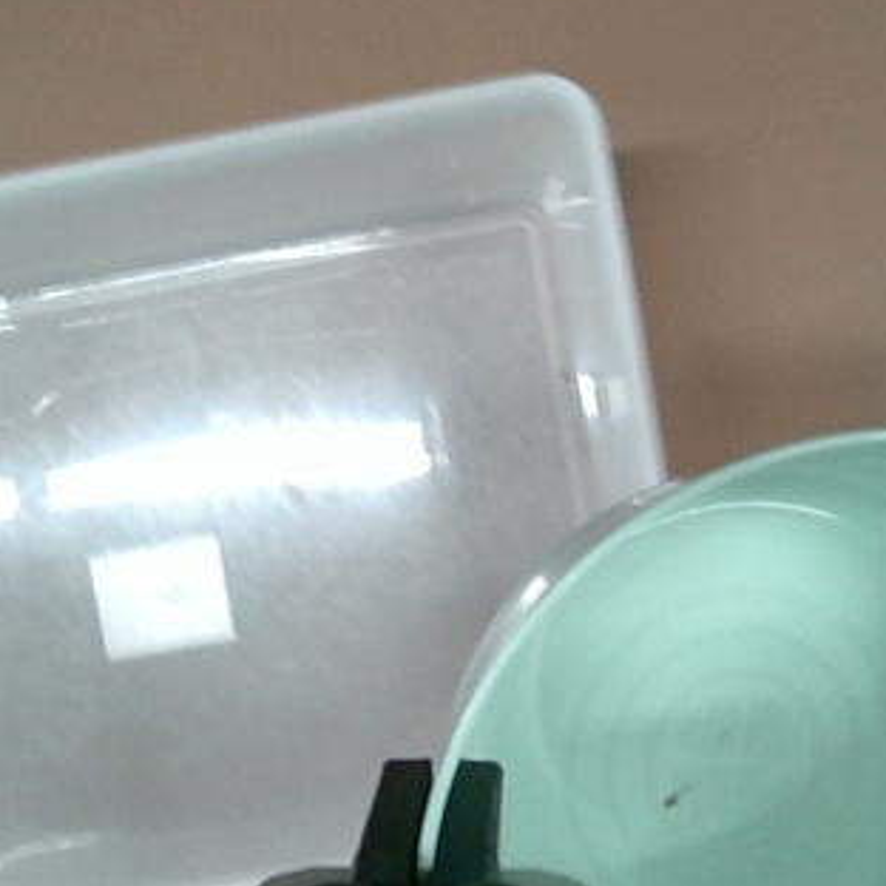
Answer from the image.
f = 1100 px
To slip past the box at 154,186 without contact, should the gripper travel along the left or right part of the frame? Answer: right
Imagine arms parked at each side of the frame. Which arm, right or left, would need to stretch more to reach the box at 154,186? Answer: right
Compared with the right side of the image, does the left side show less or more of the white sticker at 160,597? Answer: more
